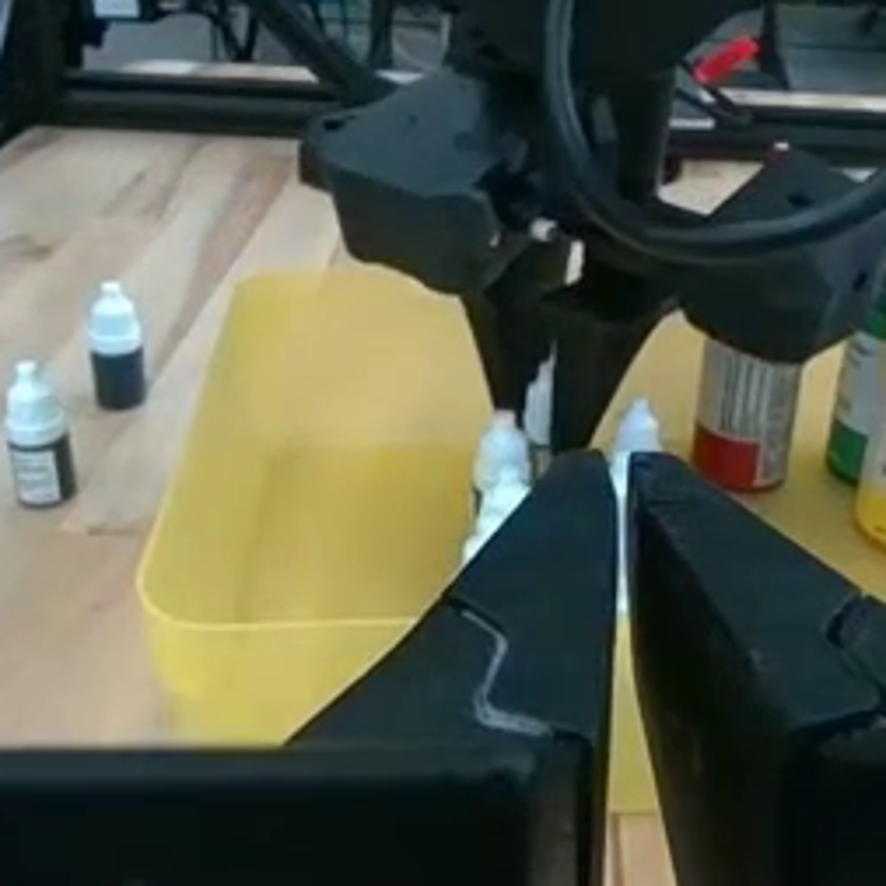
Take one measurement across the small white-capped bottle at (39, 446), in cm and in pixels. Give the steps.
Physical span ≈ 4.9 cm
Edge pixels: (26, 361), (48, 506)
Apparent span = √((48 - 26)² + (506 - 361)²) = 147 px
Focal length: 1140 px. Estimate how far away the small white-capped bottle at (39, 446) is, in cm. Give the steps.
Distance from the camera = focal length · physical span / apparent span = 1140 · 4.9 / 147 = 38.0 cm
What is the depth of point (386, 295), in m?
0.39
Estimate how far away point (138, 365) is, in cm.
43.6
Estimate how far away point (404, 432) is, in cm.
41.8
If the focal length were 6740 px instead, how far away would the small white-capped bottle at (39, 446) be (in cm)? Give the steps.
Distance from the camera = focal length · physical span / apparent span = 6740 · 4.9 / 147 = 224.7 cm
